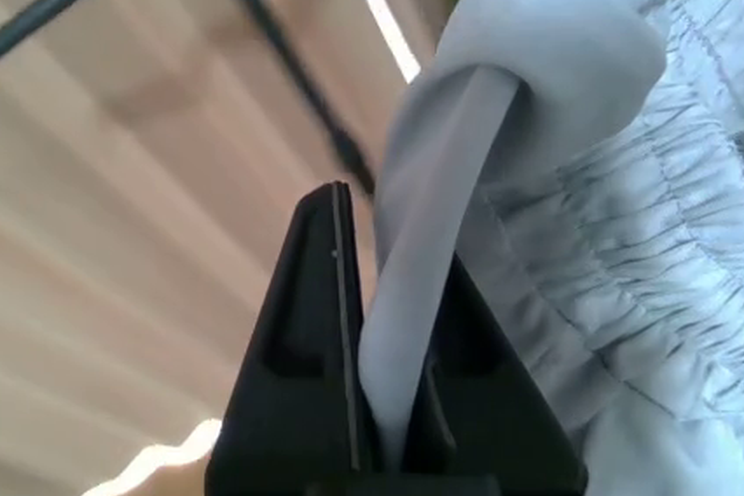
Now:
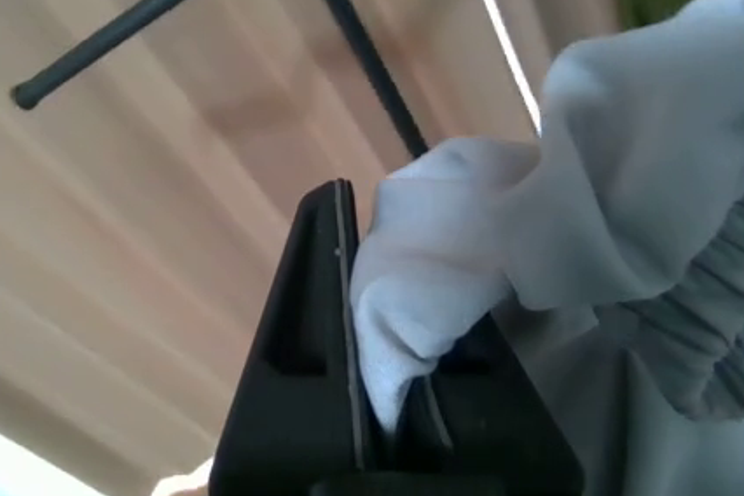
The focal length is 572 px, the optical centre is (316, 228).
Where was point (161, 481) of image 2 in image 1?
[88, 490]
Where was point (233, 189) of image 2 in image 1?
[137, 179]
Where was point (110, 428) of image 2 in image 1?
[27, 446]
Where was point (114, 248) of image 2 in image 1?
[15, 255]
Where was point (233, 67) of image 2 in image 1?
[127, 56]
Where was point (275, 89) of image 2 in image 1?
[171, 76]
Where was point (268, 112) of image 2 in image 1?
[166, 99]
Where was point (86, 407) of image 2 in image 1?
out of view
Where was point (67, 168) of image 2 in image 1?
out of view
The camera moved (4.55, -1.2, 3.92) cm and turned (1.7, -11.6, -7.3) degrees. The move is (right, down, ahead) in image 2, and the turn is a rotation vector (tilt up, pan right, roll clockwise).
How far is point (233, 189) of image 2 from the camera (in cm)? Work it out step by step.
Same point in image 1: (137, 179)
Lens distortion: small
Corrected for the turn = (137, 179) rotated by (-1.7, 11.6, 7.3) degrees = (264, 183)
Shift in x = 264 − 233 = 31 px
Pixels from centre = 264 − 316 = -52 px
Depth = (focal length × move right − pixels from centre × move ahead) / shift = (572 × 4.55 − (-52) × 3.92) / 31 = (2602.6 − (-203.84)) / 31 = 2806.44 / 31 = 90.5 cm
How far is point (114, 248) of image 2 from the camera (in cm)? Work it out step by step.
Same point in image 1: (15, 255)
Lens distortion: small
Corrected for the turn = (15, 255) rotated by (-1.7, 11.6, 7.3) degrees = (148, 241)
Shift in x = 148 − 114 = 34 px
Pixels from centre = 148 − 316 = -168 px
Depth = (focal length × move right − pixels from centre × move ahead) / shift = (572 × 4.55 − (-168) × 3.92) / 34 = (2602.6 − (-658.56)) / 34 = 3261.16 / 34 = 95.9 cm
